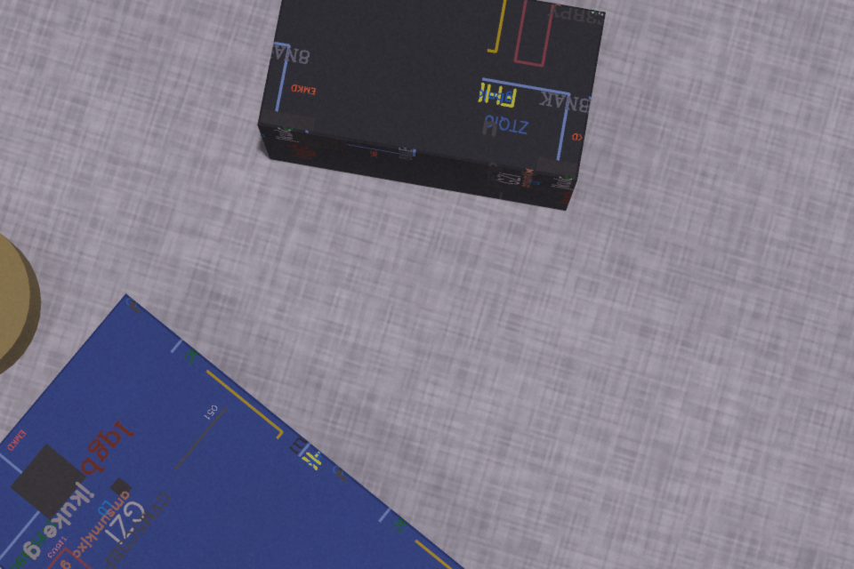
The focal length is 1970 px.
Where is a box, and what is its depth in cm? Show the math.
Pixel: (436, 92)
Edge pixels: (271, 56), (588, 111)
Apparent size = √((588 - 271)² + (111 - 56)²) = 322 px
Physical size ≈ 10.1 cm
Distance from the camera = focal length × physical size / apparent size = 1970 × 10.1 / 322 = 61.8 cm
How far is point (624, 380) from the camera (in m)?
0.655
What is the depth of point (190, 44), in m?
0.672
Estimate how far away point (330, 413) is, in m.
0.653
